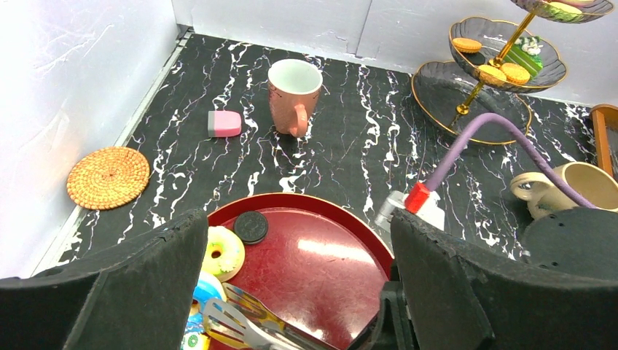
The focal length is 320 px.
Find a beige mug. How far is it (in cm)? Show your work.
Position in the image: (294, 76)
Endpoints: (280, 132), (299, 60)
Size in pixels = sqrt((299 - 280)^2 + (132 - 60)^2) = 74 px
Actual size: about 11.6 cm
Distance from the camera = focal length * actual size / size in pixels = 320 * 11.6 / 74 = 50.2 cm
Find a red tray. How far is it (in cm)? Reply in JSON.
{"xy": [314, 271], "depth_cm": 40.4}
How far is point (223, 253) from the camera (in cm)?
37.4
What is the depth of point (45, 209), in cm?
40.0
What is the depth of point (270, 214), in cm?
44.1
